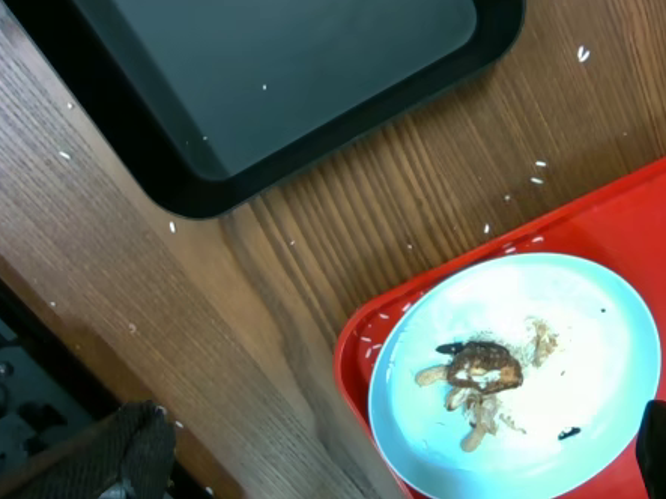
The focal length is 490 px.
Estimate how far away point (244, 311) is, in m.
0.28
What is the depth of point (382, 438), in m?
0.30
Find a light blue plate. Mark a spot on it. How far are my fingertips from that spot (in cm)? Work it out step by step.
Where the fingertips would meet: pixel (400, 426), depth ≈ 9.5 cm
Light blue plate: pixel (557, 287), depth ≈ 29.2 cm
Forward = object depth − fingertip depth = 29.2 − 9.5 = 19.7 cm
Right of the fingertips ≈ 9.1 cm
Down from the fingertips ≈ -1.3 cm
Straight-line distance = √(forward² + right² + down²) = √(19.7² + 9.1² + (-1.3)²) = 21.7 cm
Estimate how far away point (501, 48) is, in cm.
22.4
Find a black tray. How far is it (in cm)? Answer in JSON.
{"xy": [196, 193], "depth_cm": 24.3}
